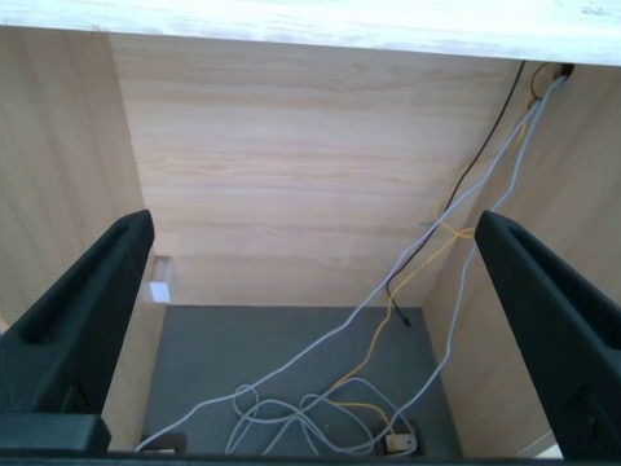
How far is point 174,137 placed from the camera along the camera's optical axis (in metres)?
0.803

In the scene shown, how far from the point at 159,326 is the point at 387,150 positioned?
0.692 meters

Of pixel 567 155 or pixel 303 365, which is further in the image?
pixel 303 365

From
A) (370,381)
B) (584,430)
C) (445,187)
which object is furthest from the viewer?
(370,381)

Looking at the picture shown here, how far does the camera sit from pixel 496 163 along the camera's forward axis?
35.20 inches

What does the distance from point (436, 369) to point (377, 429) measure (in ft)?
0.734

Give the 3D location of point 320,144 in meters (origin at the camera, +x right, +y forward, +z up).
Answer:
(0.019, 0.843, 0.166)

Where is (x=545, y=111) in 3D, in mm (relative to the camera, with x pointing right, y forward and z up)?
(404, 785, 207)

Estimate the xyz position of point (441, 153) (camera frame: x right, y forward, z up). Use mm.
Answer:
(258, 883, 154)

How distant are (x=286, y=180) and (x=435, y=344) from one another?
1.972ft

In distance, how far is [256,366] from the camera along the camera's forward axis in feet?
3.501

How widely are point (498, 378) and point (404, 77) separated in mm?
614

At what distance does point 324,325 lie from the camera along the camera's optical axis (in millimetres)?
1161

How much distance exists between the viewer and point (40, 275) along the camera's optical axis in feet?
1.546

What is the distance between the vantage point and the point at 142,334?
36.68 inches

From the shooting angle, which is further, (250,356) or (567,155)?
(250,356)

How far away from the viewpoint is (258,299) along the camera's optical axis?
3.802 ft

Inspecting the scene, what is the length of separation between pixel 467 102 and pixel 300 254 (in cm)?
48.2

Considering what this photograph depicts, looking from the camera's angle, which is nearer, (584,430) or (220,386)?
(584,430)

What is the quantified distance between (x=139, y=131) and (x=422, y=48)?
2.195 ft

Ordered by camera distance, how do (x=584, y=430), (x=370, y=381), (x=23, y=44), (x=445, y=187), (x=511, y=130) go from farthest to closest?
(x=370, y=381)
(x=445, y=187)
(x=511, y=130)
(x=23, y=44)
(x=584, y=430)

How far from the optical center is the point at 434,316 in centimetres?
115.5

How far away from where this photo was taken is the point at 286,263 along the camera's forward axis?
1.070 m
